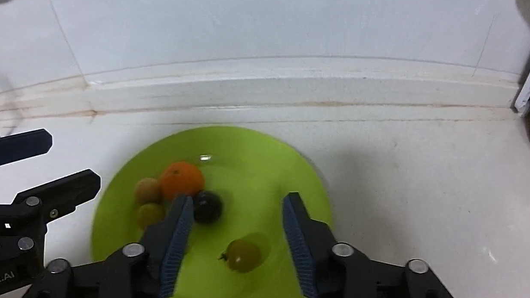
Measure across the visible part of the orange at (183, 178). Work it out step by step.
True span ≈ 4.0 cm
Endpoints: (160, 185), (202, 174)
Span in pixels = √((202 − 160)² + (185 − 174)²) = 43 px
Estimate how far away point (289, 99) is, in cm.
32.5
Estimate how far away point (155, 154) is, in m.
0.274
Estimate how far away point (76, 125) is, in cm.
35.8
